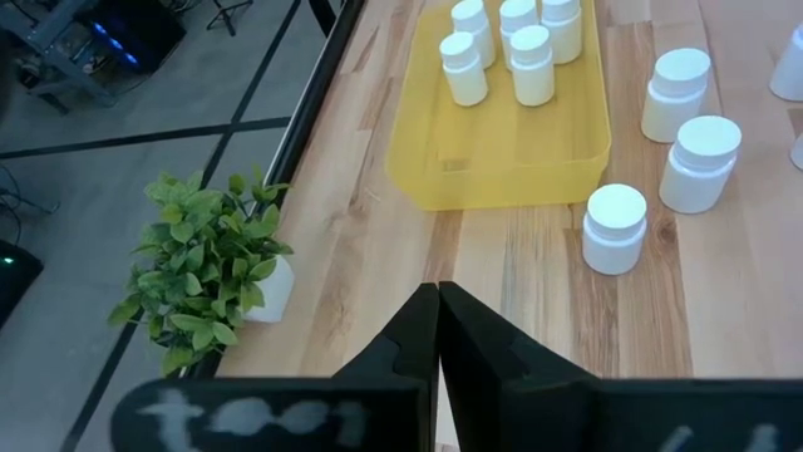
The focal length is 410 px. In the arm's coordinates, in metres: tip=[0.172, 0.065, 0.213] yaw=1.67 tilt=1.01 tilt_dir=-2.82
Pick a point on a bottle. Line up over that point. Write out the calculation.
Bottle: pixel (679, 83)
Spot straight below the gripper: (526, 434)
Offset right in the picture: about 0.159 m
Offset up in the picture: about 0.220 m
Picture right, in the arm's axes = (cos(yaw), sin(yaw)) = (cos(1.67), sin(1.67)) = (-0.099, 0.995)
Picture up, in the arm's axes = (-sin(yaw), cos(yaw)) = (-0.995, -0.099)
Move = offset right * picture right + offset up * picture up = 0.159 * (-0.099, 0.995) + 0.220 * (-0.995, -0.099) = (-0.235, 0.136) m
New position = tip + move = (0.172, 0.065) + (-0.235, 0.136) = (-0.063, 0.201) m
Length of the move = sqrt((-0.235)^2 + 0.136^2) = 0.272 m
Lined up already (within 0.02 m)? 0.272 >= 0.02, so no
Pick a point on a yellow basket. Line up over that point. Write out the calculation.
Yellow basket: pixel (494, 155)
Spot straight below the gripper: (526, 434)
Offset right in the picture: about 0.012 m, ignoring height (the point only appears left of the landing spot because of the viewpoint)
Offset up in the picture: about 0.256 m
Picture right, in the arm's axes = (cos(yaw), sin(yaw)) = (cos(1.67), sin(1.67)) = (-0.099, 0.995)
Picture up, in the arm's axes = (-sin(yaw), cos(yaw)) = (-0.995, -0.099)
Move = offset right * picture right + offset up * picture up = 0.012 * (-0.099, 0.995) + 0.256 * (-0.995, -0.099) = (-0.256, -0.013) m
New position = tip + move = (0.172, 0.065) + (-0.256, -0.013) = (-0.084, 0.052) m
Length of the move = sqrt((-0.256)^2 + (-0.013)^2) = 0.256 m
Lined up already (within 0.02 m)? 0.256 >= 0.02, so no
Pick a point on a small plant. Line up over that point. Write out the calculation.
Small plant: pixel (210, 246)
Spot straight below the gripper: (526, 434)
Offset right in the picture: about -0.212 m
Offset up in the picture: about 0.127 m
Picture right, in the arm's axes = (cos(yaw), sin(yaw)) = (cos(1.67), sin(1.67)) = (-0.099, 0.995)
Picture up, in the arm's axes = (-sin(yaw), cos(yaw)) = (-0.995, -0.099)
Move = offset right * picture right + offset up * picture up = -0.212 * (-0.099, 0.995) + 0.127 * (-0.995, -0.099) = (-0.105, -0.224) m
New position = tip + move = (0.172, 0.065) + (-0.105, -0.224) = (0.067, -0.159) m
Length of the move = sqrt((-0.105)^2 + (-0.224)^2) = 0.247 m
Lined up already (within 0.02 m)? 0.247 >= 0.02, so no
